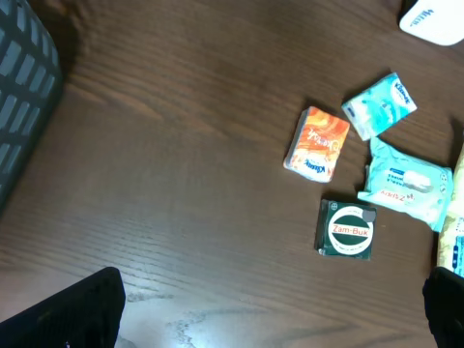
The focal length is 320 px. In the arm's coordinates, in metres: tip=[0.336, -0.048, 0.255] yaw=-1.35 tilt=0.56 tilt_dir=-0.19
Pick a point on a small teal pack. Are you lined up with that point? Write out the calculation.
Small teal pack: pixel (377, 109)
Spot straight below the gripper: (212, 217)
Offset right in the picture ≈ 0.186 m
Offset up in the picture ≈ 0.125 m
Picture right, in the arm's axes = (cos(yaw), sin(yaw)) = (cos(-1.35), sin(-1.35)) = (0.219, -0.976)
Picture up, in the arm's axes = (-sin(yaw), cos(yaw)) = (0.976, 0.219)
Move = offset right × picture right + offset up × picture up = 0.186 × (0.219, -0.976) + 0.125 × (0.976, 0.219) = (0.163, -0.154) m
Target = tip + move = (0.336, -0.048) + (0.163, -0.154) = (0.499, -0.202) m
Length of the move = √(0.163² + (-0.154)²) = 0.224 m
Lined up (within 0.02 m)? 0.224 ≥ 0.02, so no
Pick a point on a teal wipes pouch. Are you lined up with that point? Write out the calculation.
Teal wipes pouch: pixel (409, 184)
Spot straight below the gripper: (212, 217)
Offset right in the picture ≈ 0.225 m
Offset up in the picture ≈ 0.039 m
Picture right, in the arm's axes = (cos(yaw), sin(yaw)) = (cos(-1.35), sin(-1.35)) = (0.219, -0.976)
Picture up, in the arm's axes = (-sin(yaw), cos(yaw)) = (0.976, 0.219)
Move = offset right × picture right + offset up × picture up = 0.225 × (0.219, -0.976) + 0.039 × (0.976, 0.219) = (0.087, -0.211) m
Target = tip + move = (0.336, -0.048) + (0.087, -0.211) = (0.423, -0.259) m
Length of the move = √(0.087² + (-0.211)²) = 0.228 m
Lined up (within 0.02 m)? 0.228 ≥ 0.02, so no
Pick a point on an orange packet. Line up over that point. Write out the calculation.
Orange packet: pixel (310, 160)
Spot straight below the gripper: (212, 217)
Offset right in the picture ≈ 0.104 m
Offset up in the picture ≈ 0.063 m
Picture right, in the arm's axes = (cos(yaw), sin(yaw)) = (cos(-1.35), sin(-1.35)) = (0.219, -0.976)
Picture up, in the arm's axes = (-sin(yaw), cos(yaw)) = (0.976, 0.219)
Move = offset right × picture right + offset up × picture up = 0.104 × (0.219, -0.976) + 0.063 × (0.976, 0.219) = (0.084, -0.088) m
Target = tip + move = (0.336, -0.048) + (0.084, -0.088) = (0.420, -0.136) m
Length of the move = √(0.084² + (-0.088)²) = 0.122 m
Lined up to begin with (within 0.02 m)? 0.122 ≥ 0.02, so no
